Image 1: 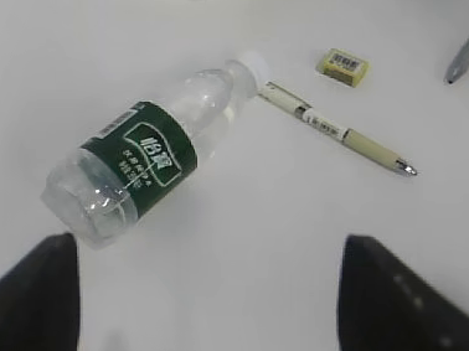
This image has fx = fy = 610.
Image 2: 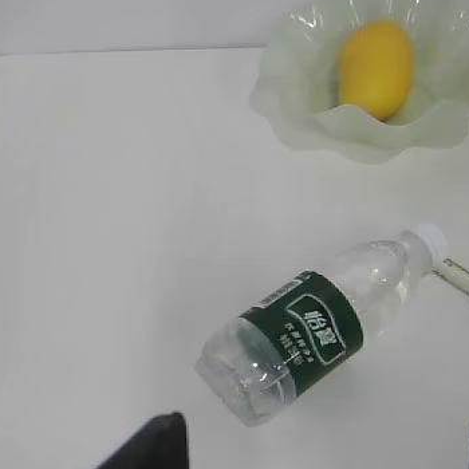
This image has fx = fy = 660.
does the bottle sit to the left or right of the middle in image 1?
left
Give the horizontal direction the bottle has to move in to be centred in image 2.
left
